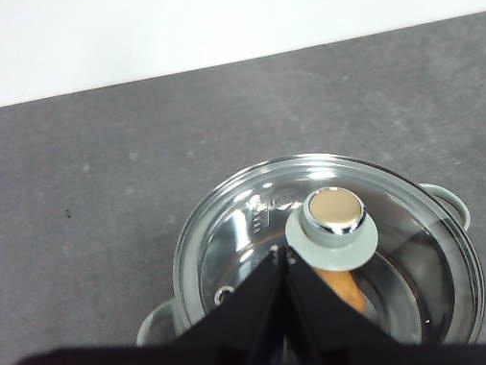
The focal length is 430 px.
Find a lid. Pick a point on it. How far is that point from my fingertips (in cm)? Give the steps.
Where the fingertips would meet: pixel (282, 261), depth ≈ 13.3 cm
Lid: pixel (420, 279), depth ≈ 41.4 cm
Forward = object depth - fingertip depth = 41.4 - 13.3 = 28.1 cm
Right of the fingertips ≈ 13.0 cm
Down from the fingertips ≈ 7.3 cm
Straight-line distance = √(forward² + right² + down²) = √(28.1² + 13.0² + 7.3²) = 31.8 cm
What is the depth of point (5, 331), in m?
0.443
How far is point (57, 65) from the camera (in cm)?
70.7
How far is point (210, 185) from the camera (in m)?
0.598
